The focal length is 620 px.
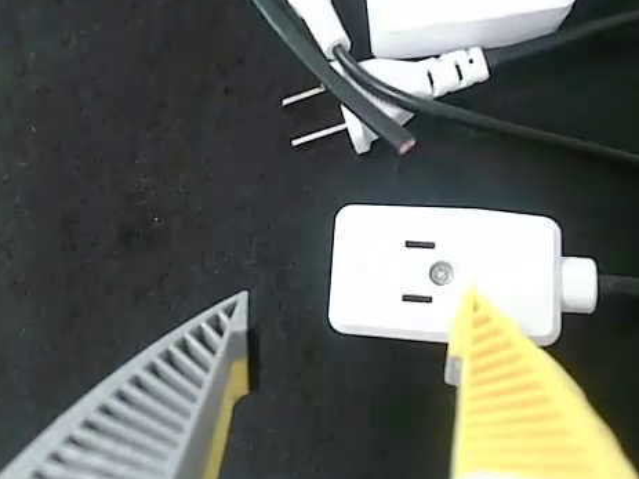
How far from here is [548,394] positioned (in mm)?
96

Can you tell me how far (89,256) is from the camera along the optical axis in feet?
0.556

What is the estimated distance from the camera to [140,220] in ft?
0.553

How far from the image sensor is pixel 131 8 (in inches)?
7.11

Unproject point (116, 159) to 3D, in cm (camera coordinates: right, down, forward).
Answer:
(-5.7, -2.2, 17.3)

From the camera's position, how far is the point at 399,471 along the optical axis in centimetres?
14.7

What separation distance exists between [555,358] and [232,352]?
3.06 inches

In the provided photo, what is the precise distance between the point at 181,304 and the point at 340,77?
0.071 meters

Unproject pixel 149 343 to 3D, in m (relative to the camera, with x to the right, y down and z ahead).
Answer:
(-0.044, 0.027, 0.162)

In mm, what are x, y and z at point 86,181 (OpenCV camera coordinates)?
(-66, -16, 173)

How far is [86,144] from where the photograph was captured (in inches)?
6.90

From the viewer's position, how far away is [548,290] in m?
0.129

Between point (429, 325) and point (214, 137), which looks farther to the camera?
point (214, 137)

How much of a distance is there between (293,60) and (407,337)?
81mm

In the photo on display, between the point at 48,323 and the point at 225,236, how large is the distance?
0.177 feet

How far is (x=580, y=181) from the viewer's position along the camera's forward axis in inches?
5.91

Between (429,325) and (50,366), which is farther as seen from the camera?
(50,366)

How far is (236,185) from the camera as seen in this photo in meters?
0.165

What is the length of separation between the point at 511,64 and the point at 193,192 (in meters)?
0.089

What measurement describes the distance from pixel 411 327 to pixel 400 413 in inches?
1.02
